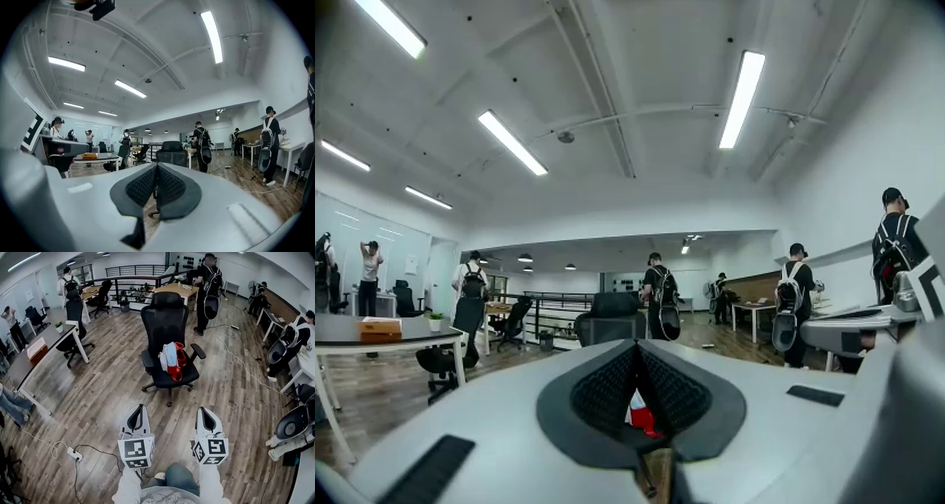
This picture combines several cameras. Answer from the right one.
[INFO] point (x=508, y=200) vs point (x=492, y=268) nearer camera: point (x=508, y=200)
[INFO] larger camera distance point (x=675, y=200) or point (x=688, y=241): point (x=688, y=241)
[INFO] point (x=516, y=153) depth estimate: 1.84 meters
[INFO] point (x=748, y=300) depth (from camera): 4.12 meters
